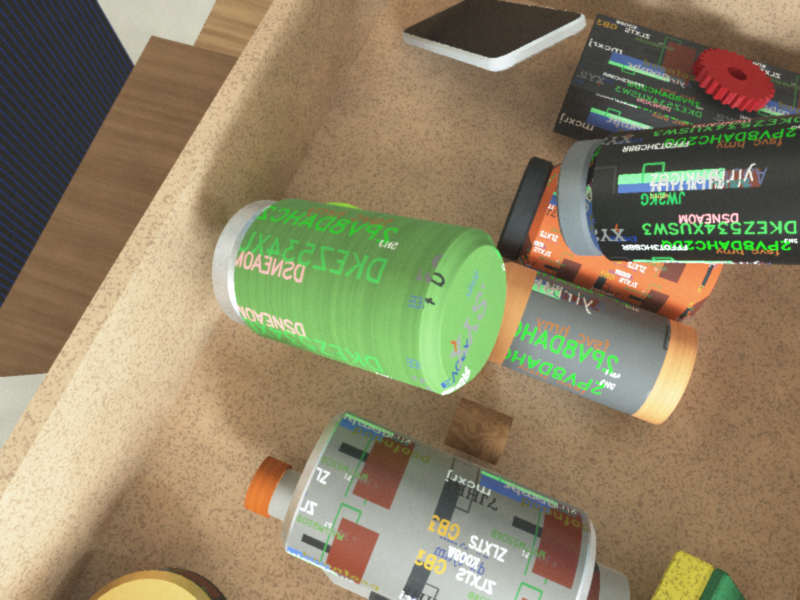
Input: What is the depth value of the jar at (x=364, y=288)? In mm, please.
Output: Depth: 260 millimeters.
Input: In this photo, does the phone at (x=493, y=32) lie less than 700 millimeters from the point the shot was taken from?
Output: Yes.
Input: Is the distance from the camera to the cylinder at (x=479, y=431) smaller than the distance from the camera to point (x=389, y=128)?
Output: Yes.
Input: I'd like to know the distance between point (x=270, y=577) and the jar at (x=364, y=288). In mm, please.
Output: My estimate is 203 millimeters.
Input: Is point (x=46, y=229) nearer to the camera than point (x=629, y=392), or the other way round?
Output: Point (x=629, y=392), I think.
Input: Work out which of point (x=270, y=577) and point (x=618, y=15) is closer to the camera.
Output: It's point (x=270, y=577).
